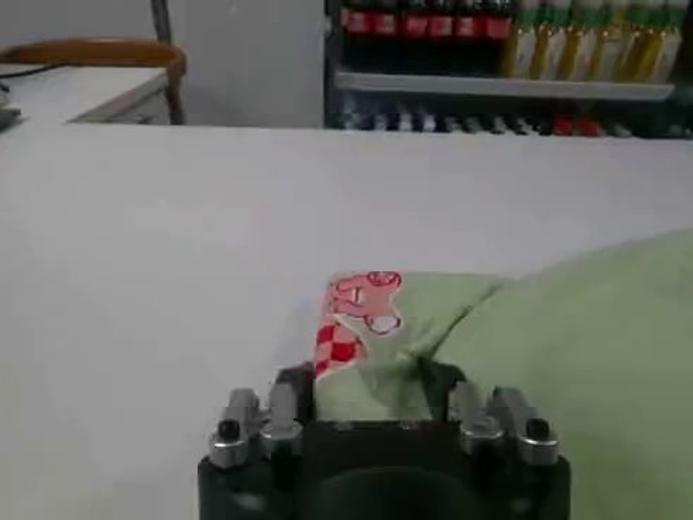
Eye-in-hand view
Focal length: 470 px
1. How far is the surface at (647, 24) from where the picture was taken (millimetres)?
1179 millimetres
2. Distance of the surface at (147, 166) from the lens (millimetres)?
398 millimetres
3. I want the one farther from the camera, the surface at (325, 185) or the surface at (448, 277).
the surface at (325, 185)
